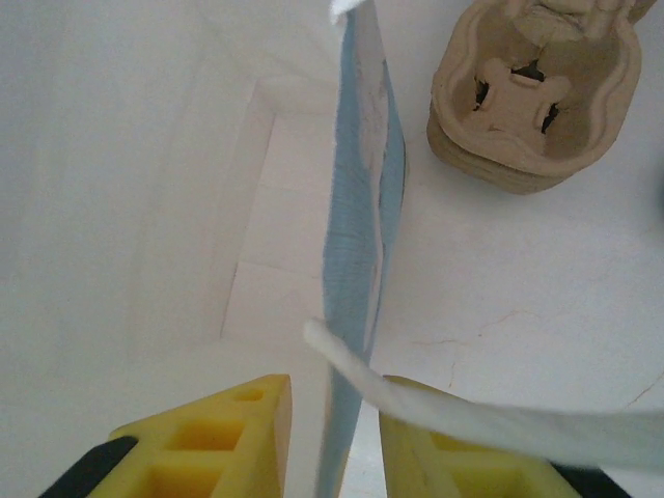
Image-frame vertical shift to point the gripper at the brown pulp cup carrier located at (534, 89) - Up.
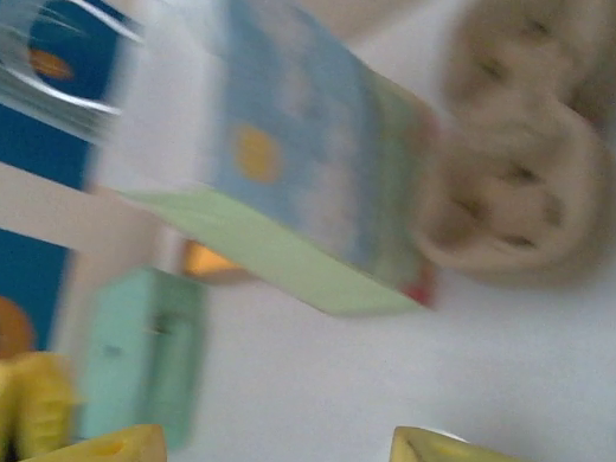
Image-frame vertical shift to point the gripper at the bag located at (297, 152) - Up.
